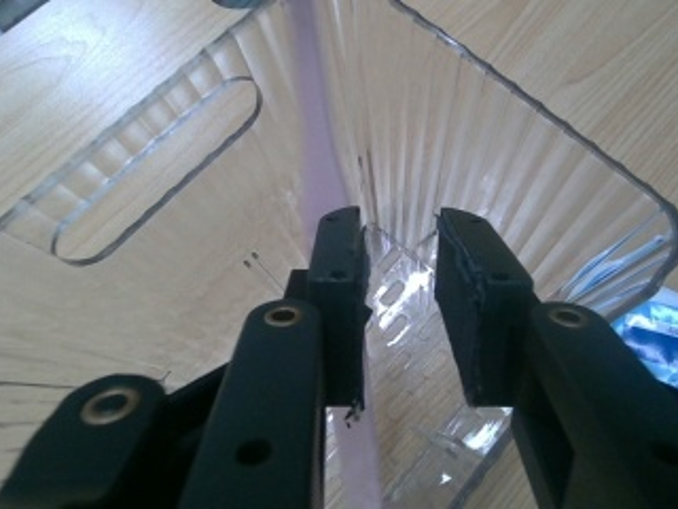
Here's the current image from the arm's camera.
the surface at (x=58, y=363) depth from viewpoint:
19.8 centimetres
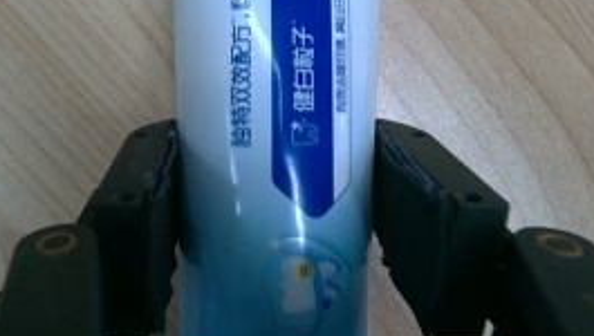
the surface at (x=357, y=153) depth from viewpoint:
8.4 centimetres
